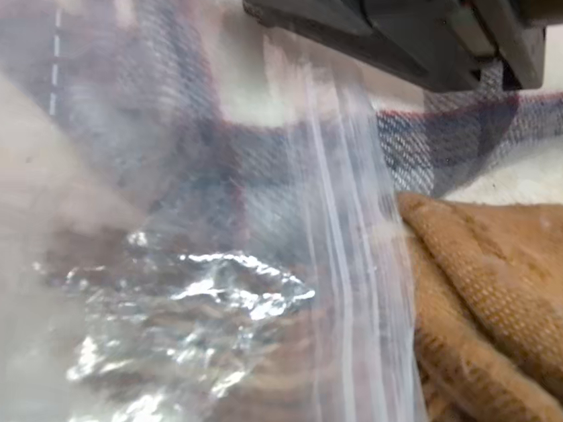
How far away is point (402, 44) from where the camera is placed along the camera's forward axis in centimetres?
12.2

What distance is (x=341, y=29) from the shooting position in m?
0.127

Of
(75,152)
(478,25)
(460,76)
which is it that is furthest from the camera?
(75,152)

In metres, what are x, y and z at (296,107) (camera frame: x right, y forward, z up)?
(0.007, 0.154, 0.032)

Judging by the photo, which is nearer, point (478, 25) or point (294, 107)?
point (478, 25)

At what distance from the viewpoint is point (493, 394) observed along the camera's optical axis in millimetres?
102

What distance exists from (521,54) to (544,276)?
2.46 inches

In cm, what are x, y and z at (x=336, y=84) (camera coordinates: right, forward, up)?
(2.0, 15.6, 4.0)

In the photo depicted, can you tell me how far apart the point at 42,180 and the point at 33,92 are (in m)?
0.032

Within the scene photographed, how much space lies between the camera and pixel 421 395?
11.1cm

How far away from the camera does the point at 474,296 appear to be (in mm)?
119

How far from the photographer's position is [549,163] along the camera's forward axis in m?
0.259

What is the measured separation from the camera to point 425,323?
12.0 cm

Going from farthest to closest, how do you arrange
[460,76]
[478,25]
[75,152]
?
[75,152] > [460,76] > [478,25]

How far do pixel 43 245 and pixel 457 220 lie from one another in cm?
12.1

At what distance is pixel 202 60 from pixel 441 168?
0.096m

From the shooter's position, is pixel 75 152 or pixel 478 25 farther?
pixel 75 152

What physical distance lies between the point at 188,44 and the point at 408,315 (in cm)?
10.7

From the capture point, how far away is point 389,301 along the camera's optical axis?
0.416ft

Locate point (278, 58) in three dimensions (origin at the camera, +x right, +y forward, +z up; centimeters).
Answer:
(0.1, 16.1, 4.8)

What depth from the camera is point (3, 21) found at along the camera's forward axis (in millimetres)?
180

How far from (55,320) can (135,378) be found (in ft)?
0.082

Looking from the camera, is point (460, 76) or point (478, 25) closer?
point (478, 25)
